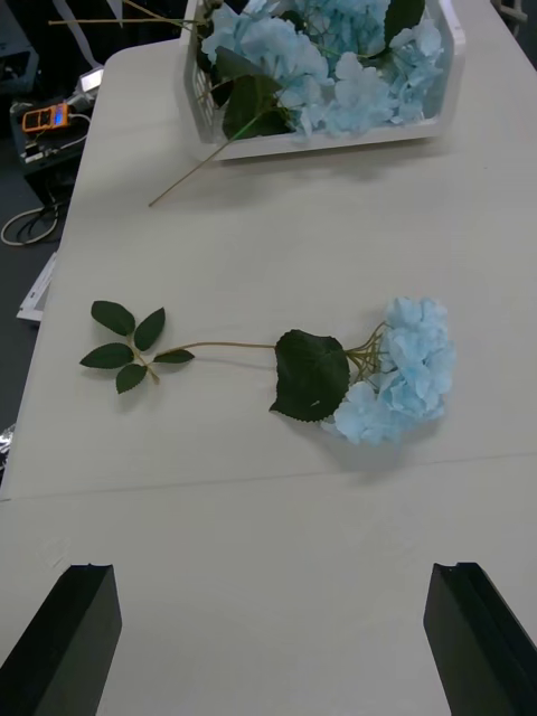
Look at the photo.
- Tell me if the point at x=188, y=404 is nearer to the camera than 100 cm. Answer yes or no.
= Yes
- Camera-to-point at x=468, y=318 range in centimeters? Number only.
= 47.3
- Estimate the depth separation of the point at x=382, y=272 relative to the point at x=239, y=676. Answer in centimeters. Number only.
= 17.6
- distance camera the point at x=133, y=386
Answer in centimeters. Number only.
= 46.7
- Quick check: how far is the point at x=382, y=272 from the point at x=239, y=676 in centimeters? Number only.
= 42.5
- In this image, is the point at x=91, y=336 over 30 cm away from the camera? Answer yes or no.
= Yes
- depth from camera for the point at x=347, y=271
Answer in centimeters. Number only.
= 52.6
